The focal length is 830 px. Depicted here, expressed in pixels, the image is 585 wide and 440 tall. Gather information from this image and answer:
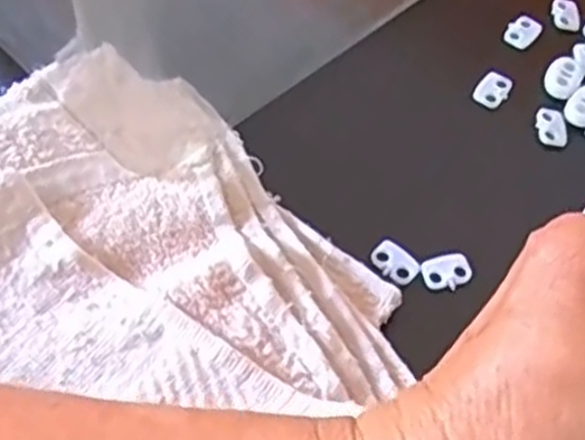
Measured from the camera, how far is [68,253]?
0.974 feet

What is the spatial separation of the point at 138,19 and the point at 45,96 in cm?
5.4

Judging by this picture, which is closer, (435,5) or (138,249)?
(138,249)

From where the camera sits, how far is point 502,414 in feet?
0.602

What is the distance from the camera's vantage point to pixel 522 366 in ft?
0.607

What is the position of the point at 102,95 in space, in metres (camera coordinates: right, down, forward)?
(-0.079, -0.051, 0.343)

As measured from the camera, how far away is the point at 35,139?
1.063 ft

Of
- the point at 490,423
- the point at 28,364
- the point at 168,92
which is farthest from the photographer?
the point at 168,92

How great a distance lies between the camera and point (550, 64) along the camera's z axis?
37.4 centimetres

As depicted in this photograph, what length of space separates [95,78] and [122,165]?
46mm

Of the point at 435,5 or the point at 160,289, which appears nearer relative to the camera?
the point at 160,289

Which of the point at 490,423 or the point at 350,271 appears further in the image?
the point at 350,271

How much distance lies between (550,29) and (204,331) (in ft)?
0.746

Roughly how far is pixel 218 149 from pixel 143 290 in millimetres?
71

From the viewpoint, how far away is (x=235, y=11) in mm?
377

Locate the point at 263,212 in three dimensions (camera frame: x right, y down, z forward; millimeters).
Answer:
(-11, -3, 319)

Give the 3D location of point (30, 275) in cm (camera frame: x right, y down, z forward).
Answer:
(-9.2, 2.0, 29.3)

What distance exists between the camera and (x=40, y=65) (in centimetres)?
35.2

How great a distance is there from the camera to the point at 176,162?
1.073ft

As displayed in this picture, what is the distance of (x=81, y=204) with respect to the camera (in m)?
0.313

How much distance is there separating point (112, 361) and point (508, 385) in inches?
5.60

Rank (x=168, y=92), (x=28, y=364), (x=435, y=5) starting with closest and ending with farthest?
(x=28, y=364) < (x=168, y=92) < (x=435, y=5)
